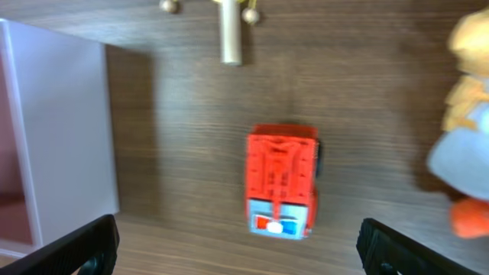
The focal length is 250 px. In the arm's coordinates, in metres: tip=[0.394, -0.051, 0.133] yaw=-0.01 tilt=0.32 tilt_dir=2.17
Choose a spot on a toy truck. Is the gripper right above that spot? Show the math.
Toy truck: at (284, 150)
Spot straight below the gripper: (263, 169)
Error right in the image ≈ 0.014 m
Error up in the image ≈ 0.014 m
Image right, in the arm's axes = (cos(yaw), sin(yaw)) = (cos(-0.01), sin(-0.01)) = (1.000, -0.010)
Image up, in the arm's axes = (-sin(yaw), cos(yaw)) = (0.010, 1.000)
Move = error right × image right + error up × image up = 0.014 × (1.000, -0.010) + 0.014 × (0.010, 1.000) = (0.014, 0.014) m
Target = tip + move = (0.394, -0.051) + (0.014, 0.014) = (0.408, -0.037) m
Length of the move = √(0.014² + 0.014²) = 0.01980 m
Lined up (within 0.02 m)? 0.01980 < 0.02, so yes
